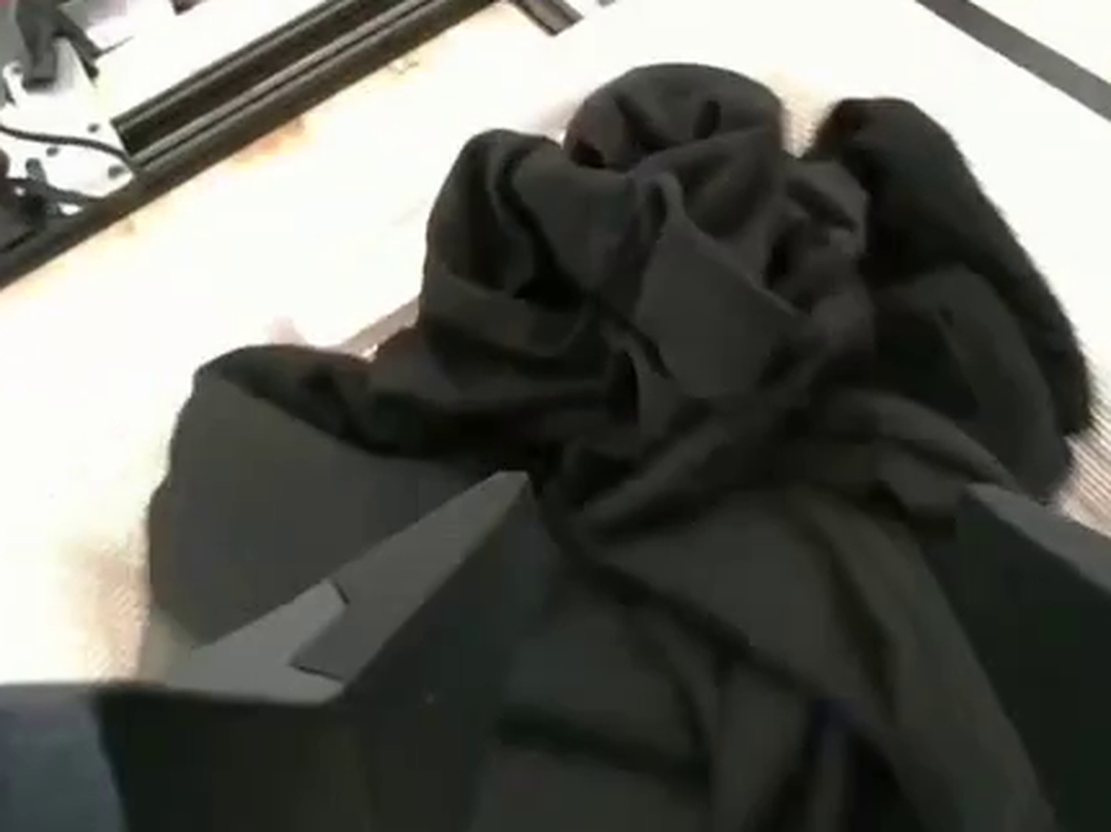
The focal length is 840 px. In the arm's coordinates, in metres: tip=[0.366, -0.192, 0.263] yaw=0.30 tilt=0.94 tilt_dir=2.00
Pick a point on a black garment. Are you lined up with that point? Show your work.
Black garment: at (745, 337)
Spot straight below the gripper: (811, 775)
Error right in the image: about -0.003 m
Error up in the image: about 0.073 m
Image right, in the arm's axes = (cos(yaw), sin(yaw)) = (cos(0.30), sin(0.30)) = (0.955, 0.296)
Image up, in the arm's axes = (-sin(yaw), cos(yaw)) = (-0.296, 0.955)
Move = error right * image right + error up * image up = -0.003 * (0.955, 0.296) + 0.073 * (-0.296, 0.955) = (-0.024, 0.069) m
Target = tip + move = (0.366, -0.192) + (-0.024, 0.069) = (0.342, -0.123) m
Length of the move = sqrt((-0.024)^2 + 0.069^2) = 0.073 m
Lined up (within 0.02 m)? 0.073 >= 0.02, so no
